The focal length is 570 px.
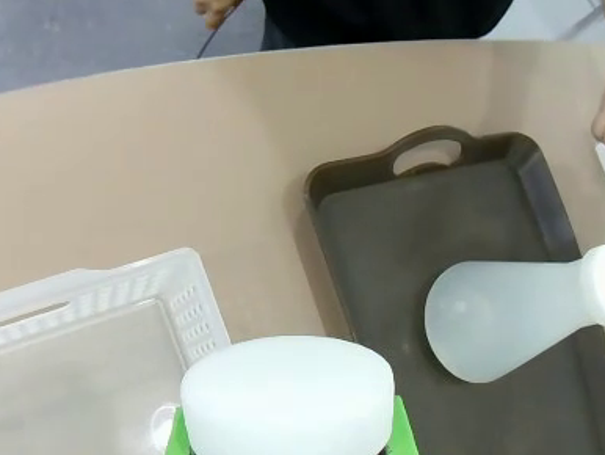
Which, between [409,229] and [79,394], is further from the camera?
[409,229]

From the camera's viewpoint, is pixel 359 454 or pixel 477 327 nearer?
pixel 359 454

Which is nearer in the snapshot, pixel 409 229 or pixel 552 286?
pixel 552 286

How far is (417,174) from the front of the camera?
0.512m

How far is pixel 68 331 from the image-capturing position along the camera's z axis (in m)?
0.352

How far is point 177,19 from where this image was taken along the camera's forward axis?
1.459m

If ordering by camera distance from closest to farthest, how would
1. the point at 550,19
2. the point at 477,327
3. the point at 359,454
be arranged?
the point at 359,454 < the point at 477,327 < the point at 550,19

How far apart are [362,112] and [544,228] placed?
0.732 feet

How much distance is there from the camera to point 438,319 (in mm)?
446

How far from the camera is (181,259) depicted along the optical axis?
32.8cm

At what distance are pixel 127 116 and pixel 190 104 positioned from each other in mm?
53

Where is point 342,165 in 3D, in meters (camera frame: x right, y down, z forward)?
(0.031, -0.049, 0.443)

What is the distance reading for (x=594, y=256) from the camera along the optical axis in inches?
13.05

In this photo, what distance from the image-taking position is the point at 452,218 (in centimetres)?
51.3

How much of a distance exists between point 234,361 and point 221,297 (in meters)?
0.275

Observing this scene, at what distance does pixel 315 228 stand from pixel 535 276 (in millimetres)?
164

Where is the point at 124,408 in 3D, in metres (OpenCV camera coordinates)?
(-0.118, 0.120, 0.353)

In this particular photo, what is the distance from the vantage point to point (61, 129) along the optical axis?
39.9 centimetres

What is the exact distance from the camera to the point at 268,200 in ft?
1.467

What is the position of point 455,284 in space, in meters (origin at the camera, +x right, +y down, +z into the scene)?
(0.121, 0.044, 0.439)

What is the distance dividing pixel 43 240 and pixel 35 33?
116.4 cm

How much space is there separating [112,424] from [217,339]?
0.103 m

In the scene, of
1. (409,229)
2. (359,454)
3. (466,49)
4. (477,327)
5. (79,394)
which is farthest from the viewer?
(466,49)
